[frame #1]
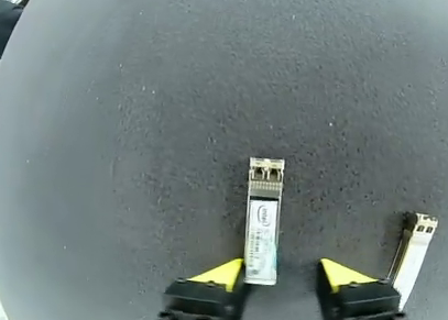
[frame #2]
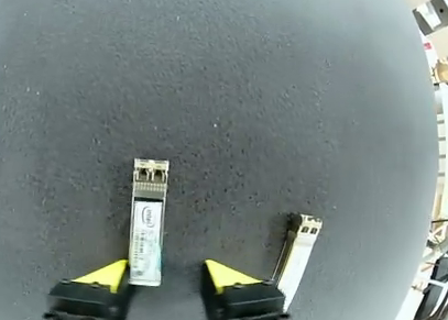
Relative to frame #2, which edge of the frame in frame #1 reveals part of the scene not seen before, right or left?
Left
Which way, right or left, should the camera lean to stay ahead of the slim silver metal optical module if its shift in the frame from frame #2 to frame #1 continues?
Right
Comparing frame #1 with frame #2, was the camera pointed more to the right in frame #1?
No
